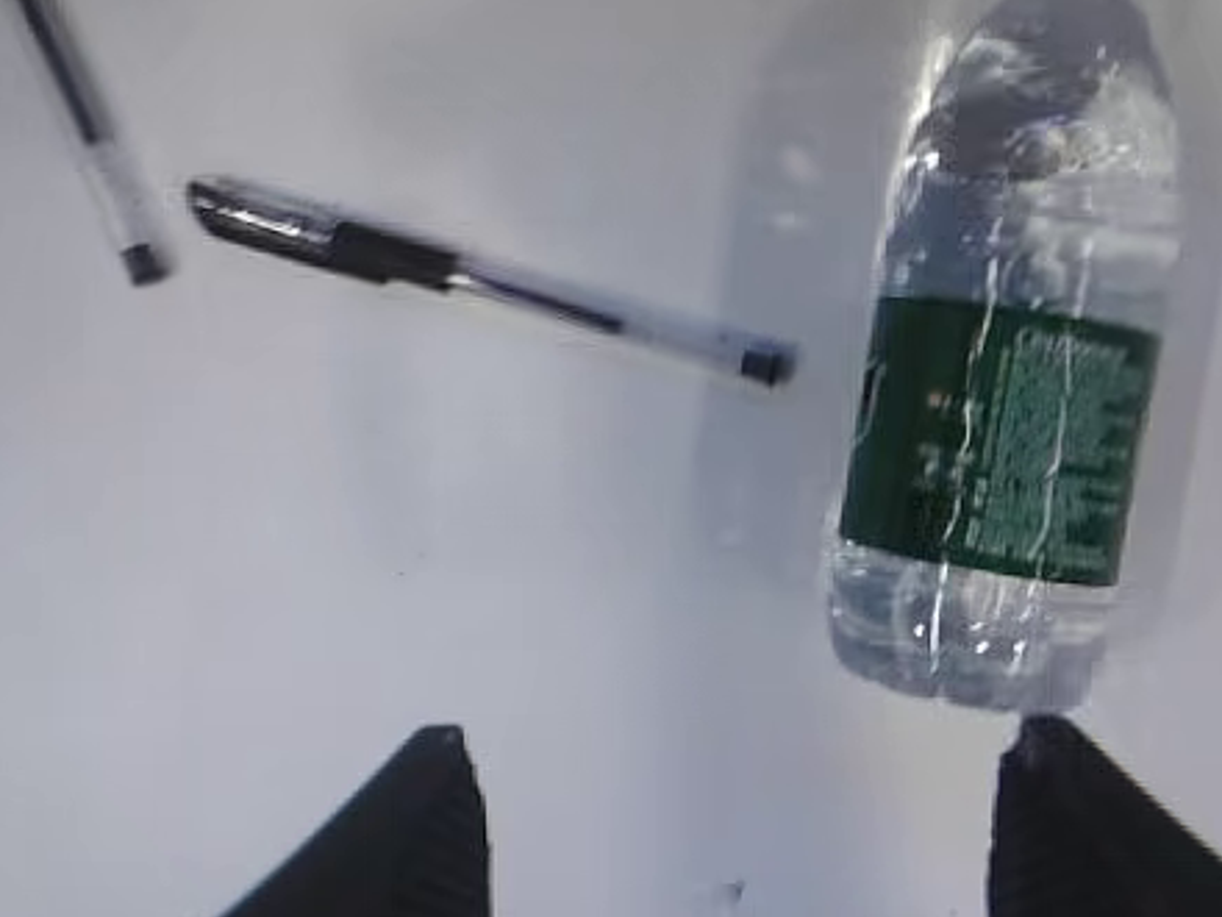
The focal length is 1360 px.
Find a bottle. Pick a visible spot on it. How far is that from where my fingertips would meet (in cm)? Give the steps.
Where the fingertips would meet: at (728, 762), depth ~ 12.1 cm
Bottle: at (1034, 220), depth ~ 26.6 cm
Ahead = object depth - fingertip depth = 26.6 - 12.1 = 14.5 cm
Right of the fingertips ~ 5.8 cm
Down from the fingertips ~ -7.5 cm
Total distance = sqrt(ahead**2 + right**2 + down**2) = sqrt(14.5**2 + 5.8**2 + (-7.5)**2) = 17.3 cm
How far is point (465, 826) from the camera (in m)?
0.110
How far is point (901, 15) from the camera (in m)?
0.321
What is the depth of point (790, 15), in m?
0.324
